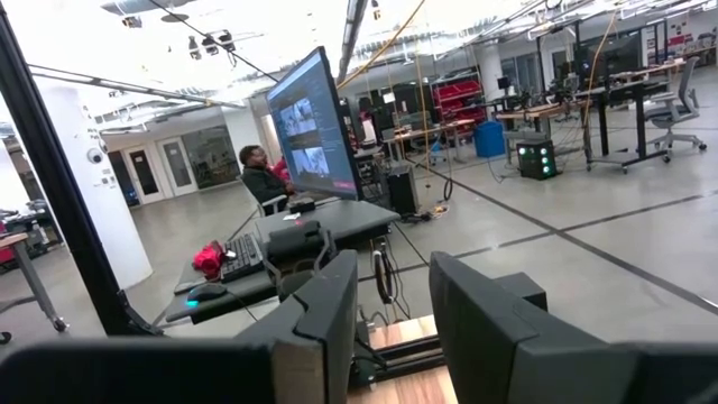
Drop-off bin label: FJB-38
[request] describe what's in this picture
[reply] A large open workspace with a gripper in the foreground, a desk with a monitor, keyboard and mouse, a person sitting behind it, and more workbenches and chairs in the background.
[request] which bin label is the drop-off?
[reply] FJB-38
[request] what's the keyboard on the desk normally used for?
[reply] It's used for typing text and commands into a computer.
[request] How much extra distance from the camera does the person at <266, 174> have compared with the big screen at <309, 118>?
[reply] 7.3 feet
[request] What's the z-distance of the surface at <438, 213> from the camera?
[reply] 14.8 feet
[request] Distance between the big screen at <309, 118> and the person at <266, 174> please
[reply] 7.6 feet
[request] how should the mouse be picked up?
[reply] Gently by its sides, minding any cable
